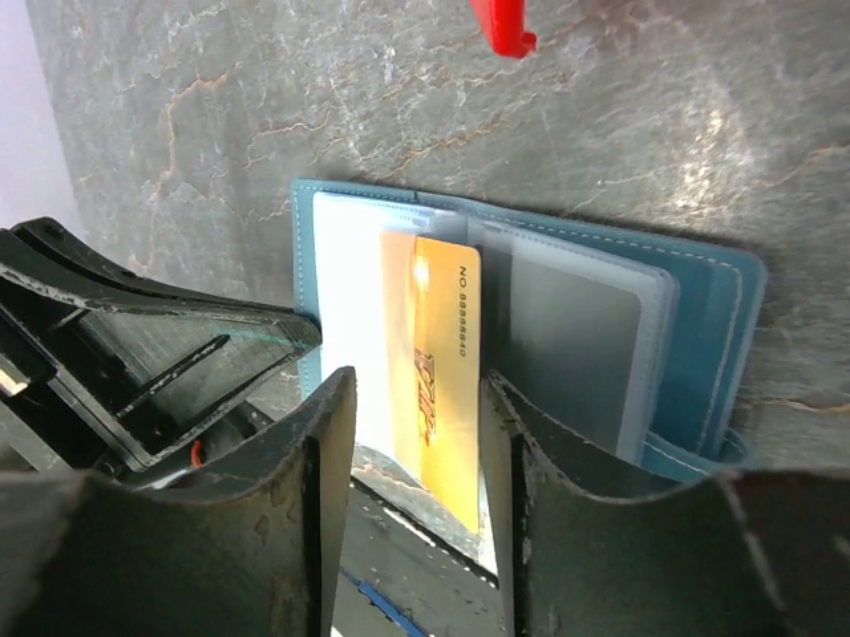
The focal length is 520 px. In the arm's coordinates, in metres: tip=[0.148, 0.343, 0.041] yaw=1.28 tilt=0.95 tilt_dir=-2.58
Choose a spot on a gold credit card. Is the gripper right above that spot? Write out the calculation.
Gold credit card: pixel (432, 278)
Spot straight below the gripper: (441, 371)
Error right in the picture ~ -0.004 m
Error up in the picture ~ 0.028 m
Picture right, in the arm's axes = (cos(yaw), sin(yaw)) = (cos(1.28), sin(1.28)) = (0.287, 0.958)
Picture up, in the arm's axes = (-sin(yaw), cos(yaw)) = (-0.958, 0.287)
Move = error right * picture right + error up * picture up = -0.004 * (0.287, 0.958) + 0.028 * (-0.958, 0.287) = (-0.028, 0.004) m
Goal = tip + move = (0.148, 0.343) + (-0.028, 0.004) = (0.120, 0.347) m
Length of the move = sqrt((-0.028)**2 + 0.004**2) = 0.028 m
Lined up (within 0.02 m)? 0.028 >= 0.02, so no
